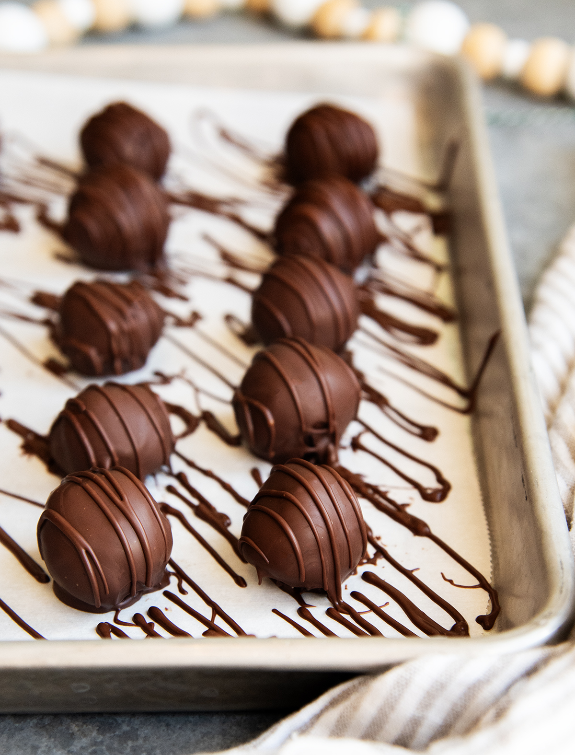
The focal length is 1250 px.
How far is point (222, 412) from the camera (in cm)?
33.1
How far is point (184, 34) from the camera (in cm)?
49.5
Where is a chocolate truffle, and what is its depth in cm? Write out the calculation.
Location: (304, 528)
Edge pixels: (283, 465), (334, 604)
Size in pixels = sqrt((334 - 283)^2 + (604 - 465)^2) = 148 px
True size ≈ 3.3 cm
Depth = focal length * true size / size in pixels = 1250 * 3.3 / 148 = 27.9 cm
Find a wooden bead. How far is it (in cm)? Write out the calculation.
Location: (546, 66)
Edge pixels: (536, 94), (556, 38)
Size in pixels = sqrt((556 - 536)^2 + (94 - 38)^2) = 59 px
True size ≈ 2.2 cm
Depth = focal length * true size / size in pixels = 1250 * 2.2 / 59 = 46.6 cm
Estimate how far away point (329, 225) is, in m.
0.36
